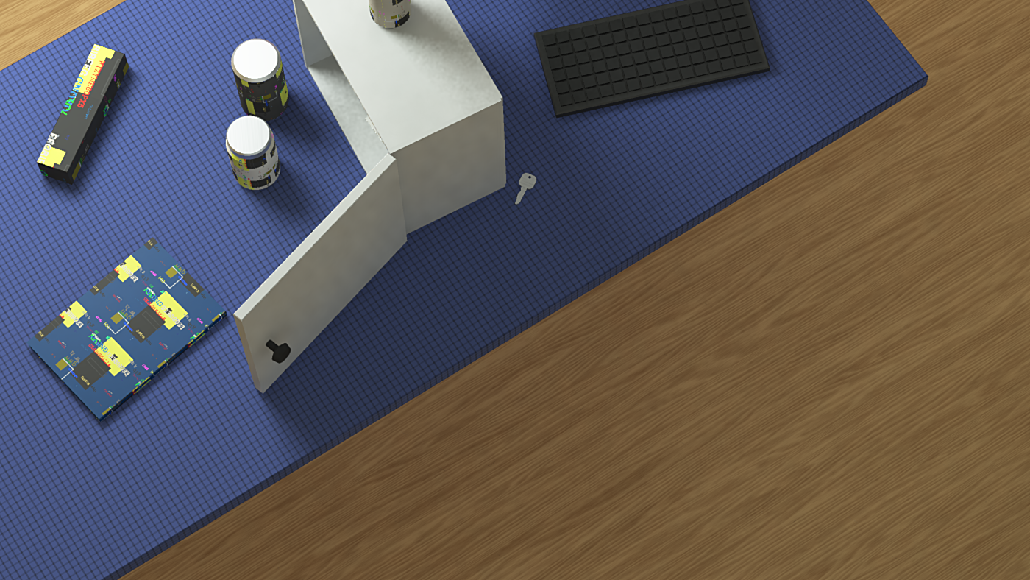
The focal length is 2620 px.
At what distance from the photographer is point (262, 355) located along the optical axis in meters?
3.324

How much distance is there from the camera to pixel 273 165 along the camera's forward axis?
11.461 feet

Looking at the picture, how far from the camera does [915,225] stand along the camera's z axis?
4.241 meters

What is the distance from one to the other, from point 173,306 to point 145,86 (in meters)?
0.337

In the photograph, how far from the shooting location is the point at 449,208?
3.503 metres

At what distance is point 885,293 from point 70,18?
143.6 cm

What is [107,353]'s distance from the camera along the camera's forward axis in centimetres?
343.2

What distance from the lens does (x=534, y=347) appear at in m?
4.169

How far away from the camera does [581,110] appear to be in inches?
140.25

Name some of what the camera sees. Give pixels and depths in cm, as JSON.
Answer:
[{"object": "key", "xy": [525, 185], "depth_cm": 352.7}, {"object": "box", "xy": [83, 114], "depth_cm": 353.9}]

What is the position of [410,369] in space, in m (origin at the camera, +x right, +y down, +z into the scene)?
(-0.136, 0.104, 3.430)

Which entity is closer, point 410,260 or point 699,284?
point 410,260

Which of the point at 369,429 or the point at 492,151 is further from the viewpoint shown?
the point at 369,429

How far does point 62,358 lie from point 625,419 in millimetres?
1037

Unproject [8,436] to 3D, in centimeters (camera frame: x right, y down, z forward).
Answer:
(-65.8, 19.1, 340.2)

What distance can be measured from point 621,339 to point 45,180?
104.5 cm

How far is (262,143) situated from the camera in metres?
3.440
